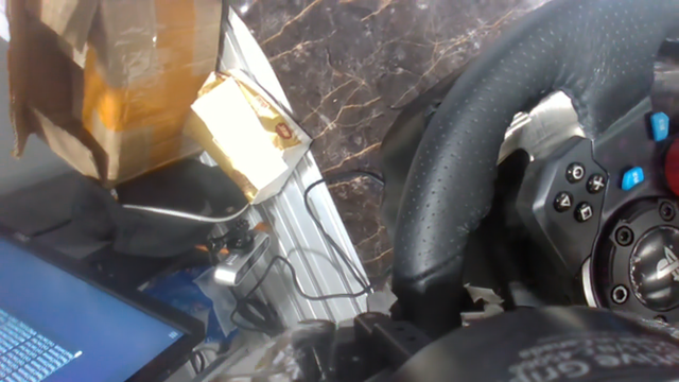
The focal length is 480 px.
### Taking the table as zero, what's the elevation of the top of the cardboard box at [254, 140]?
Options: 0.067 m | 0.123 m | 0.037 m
0.067 m

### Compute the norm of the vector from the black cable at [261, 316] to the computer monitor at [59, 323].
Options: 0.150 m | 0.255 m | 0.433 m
0.255 m

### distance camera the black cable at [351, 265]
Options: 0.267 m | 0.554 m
0.554 m

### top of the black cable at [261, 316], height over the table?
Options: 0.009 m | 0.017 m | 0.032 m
0.032 m

